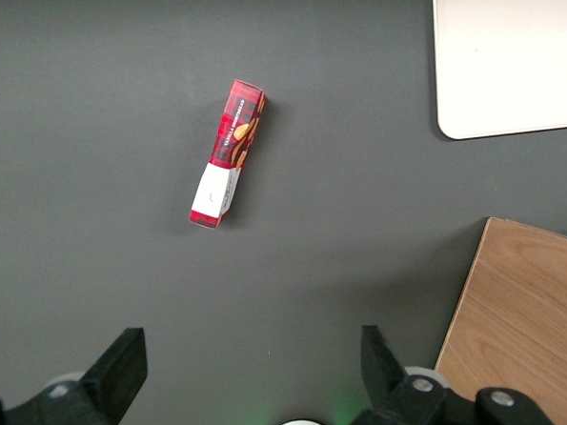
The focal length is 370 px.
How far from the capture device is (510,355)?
0.509 metres

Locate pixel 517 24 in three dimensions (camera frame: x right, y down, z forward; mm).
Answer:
(366, -294, 578)

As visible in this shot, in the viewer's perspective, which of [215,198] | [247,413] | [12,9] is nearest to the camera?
[215,198]

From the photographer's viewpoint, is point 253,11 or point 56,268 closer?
point 253,11

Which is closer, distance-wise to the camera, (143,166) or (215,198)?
(215,198)

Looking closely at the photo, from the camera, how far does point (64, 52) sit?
0.583 m

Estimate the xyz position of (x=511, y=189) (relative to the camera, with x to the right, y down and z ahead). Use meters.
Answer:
(0.386, -0.040, 0.628)

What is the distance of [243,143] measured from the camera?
1.811 feet

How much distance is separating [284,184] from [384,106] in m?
0.207

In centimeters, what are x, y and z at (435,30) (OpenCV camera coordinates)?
(24.0, -28.7, 58.0)

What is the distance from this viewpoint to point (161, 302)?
66.2 centimetres

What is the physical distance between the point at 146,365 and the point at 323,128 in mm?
514

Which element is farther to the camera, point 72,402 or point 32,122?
point 32,122

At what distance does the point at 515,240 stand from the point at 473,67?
28.0 cm

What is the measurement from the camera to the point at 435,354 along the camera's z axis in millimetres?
684

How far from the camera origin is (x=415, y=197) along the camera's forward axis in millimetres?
630

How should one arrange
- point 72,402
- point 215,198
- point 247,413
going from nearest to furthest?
1. point 72,402
2. point 215,198
3. point 247,413

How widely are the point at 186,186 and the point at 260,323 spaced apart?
27.9 cm

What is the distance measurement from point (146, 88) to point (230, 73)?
0.139m

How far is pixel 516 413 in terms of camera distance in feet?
0.297

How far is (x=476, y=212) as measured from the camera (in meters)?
0.635

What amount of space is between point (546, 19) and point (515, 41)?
0.174ft

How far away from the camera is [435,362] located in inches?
26.95
